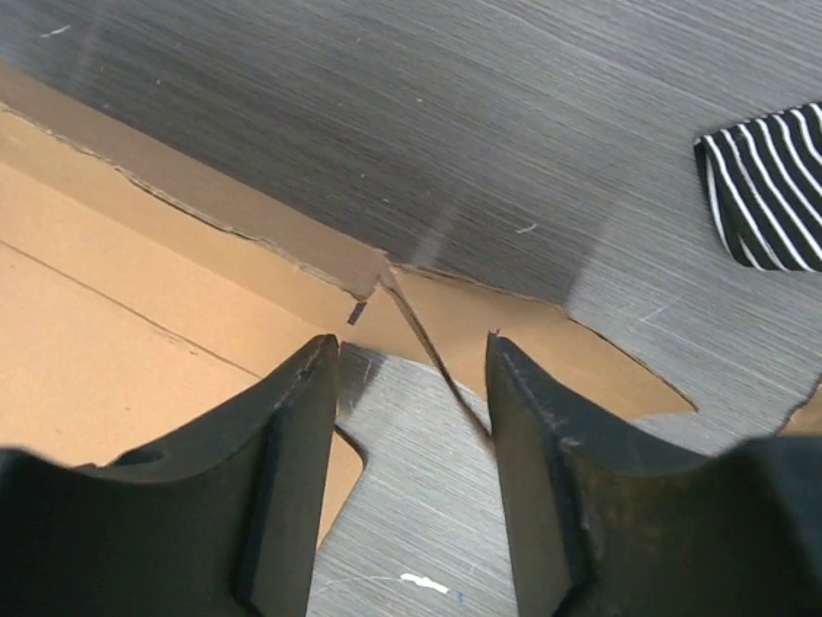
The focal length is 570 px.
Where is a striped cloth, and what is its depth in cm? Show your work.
Pixel: (796, 179)
Edges: (792, 109), (792, 269)
Apparent size = 269 - 109 = 160 px
Actual size ≈ 8.9 cm
Distance from the camera = focal length · actual size / apparent size = 570 · 8.9 / 160 = 31.7 cm
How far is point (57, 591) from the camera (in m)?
0.041
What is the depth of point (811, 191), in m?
0.306
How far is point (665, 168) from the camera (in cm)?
33.1
